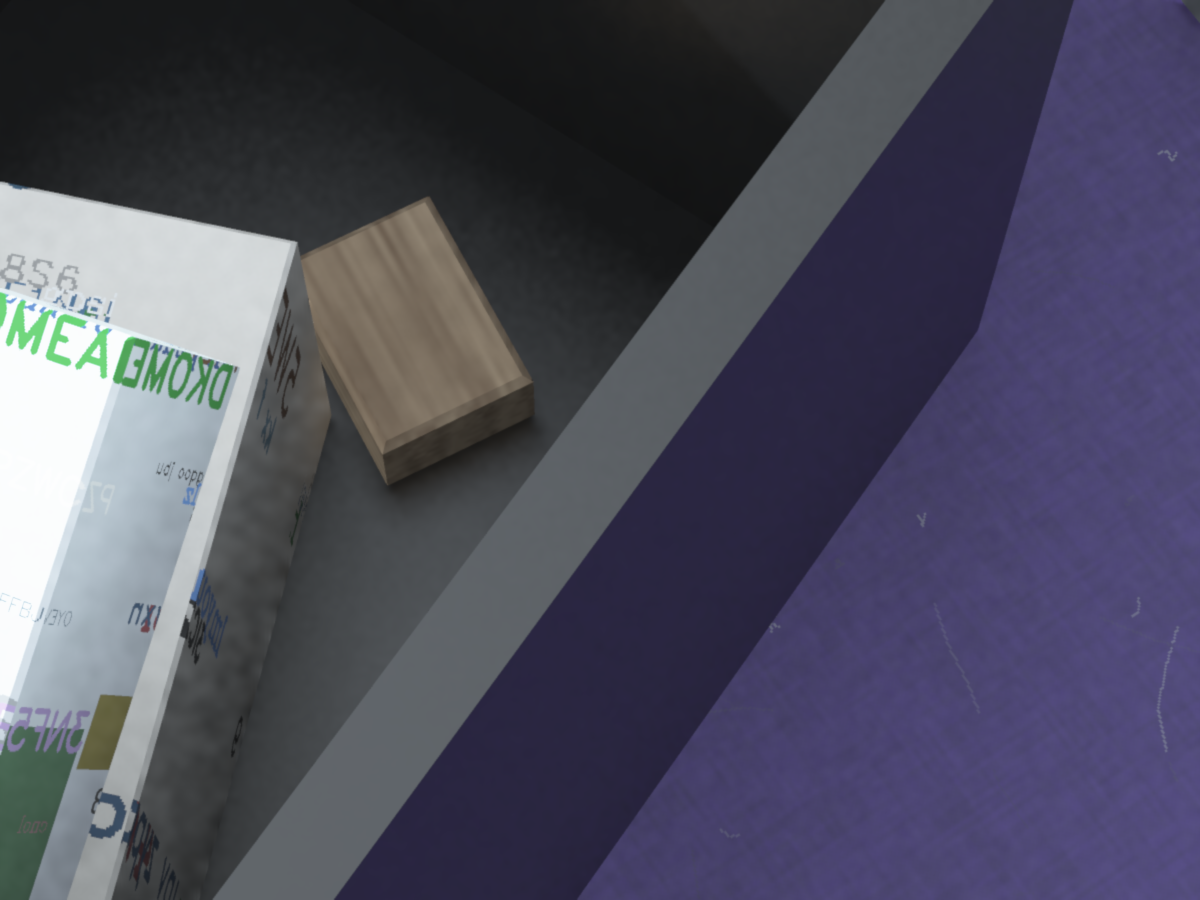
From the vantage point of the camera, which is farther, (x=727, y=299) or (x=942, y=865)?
(x=942, y=865)

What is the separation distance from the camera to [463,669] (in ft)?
1.233

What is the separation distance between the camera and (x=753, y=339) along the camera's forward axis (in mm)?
397

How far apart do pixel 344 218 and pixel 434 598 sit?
0.252 feet

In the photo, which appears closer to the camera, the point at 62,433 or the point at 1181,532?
the point at 62,433

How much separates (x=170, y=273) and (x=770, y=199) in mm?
133

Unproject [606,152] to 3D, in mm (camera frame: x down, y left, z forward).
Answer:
(-55, -1, 584)

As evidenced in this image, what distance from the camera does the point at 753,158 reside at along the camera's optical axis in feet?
1.797

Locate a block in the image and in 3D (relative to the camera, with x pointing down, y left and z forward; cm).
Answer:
(412, 341), at (-1.9, 3.3, 55.4)

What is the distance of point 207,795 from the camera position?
1.711 ft

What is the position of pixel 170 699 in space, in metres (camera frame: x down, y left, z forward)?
(0.038, 0.065, 0.474)

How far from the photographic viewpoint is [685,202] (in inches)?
22.87

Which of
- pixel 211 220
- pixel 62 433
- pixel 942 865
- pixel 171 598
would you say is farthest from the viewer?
pixel 211 220

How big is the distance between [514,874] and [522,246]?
0.152m

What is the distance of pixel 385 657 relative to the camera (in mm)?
551

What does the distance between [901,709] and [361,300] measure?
120mm

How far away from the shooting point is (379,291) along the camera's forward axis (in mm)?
557

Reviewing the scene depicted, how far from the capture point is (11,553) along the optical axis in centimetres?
37.9
